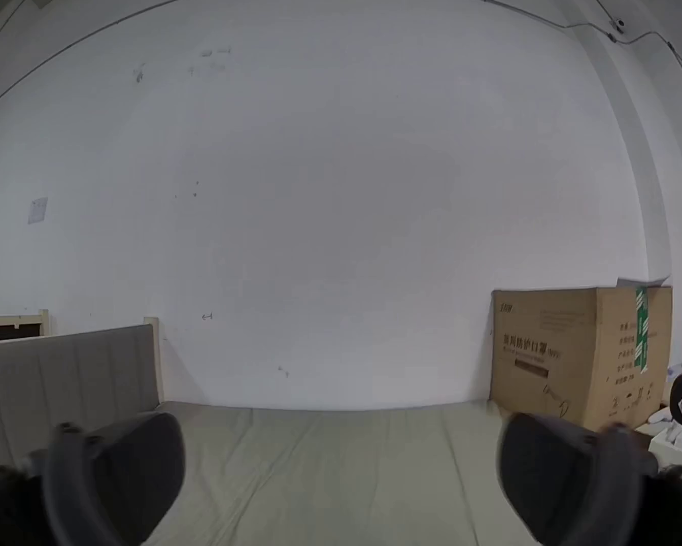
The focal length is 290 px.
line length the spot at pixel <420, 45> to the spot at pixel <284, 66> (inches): 31
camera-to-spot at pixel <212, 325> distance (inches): 45
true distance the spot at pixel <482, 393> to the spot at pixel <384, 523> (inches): 36
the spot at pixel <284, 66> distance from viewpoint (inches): 50
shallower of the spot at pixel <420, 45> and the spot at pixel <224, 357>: spot at pixel <224, 357>
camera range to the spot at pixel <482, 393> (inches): 46
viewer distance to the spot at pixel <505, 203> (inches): 49
